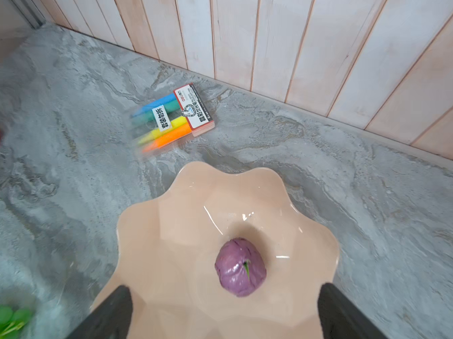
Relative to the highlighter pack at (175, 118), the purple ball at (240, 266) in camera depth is closer.
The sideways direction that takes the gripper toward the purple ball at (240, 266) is right.
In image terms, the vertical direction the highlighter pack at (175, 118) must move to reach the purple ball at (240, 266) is down.
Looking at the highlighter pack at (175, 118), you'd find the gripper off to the right in this shot.
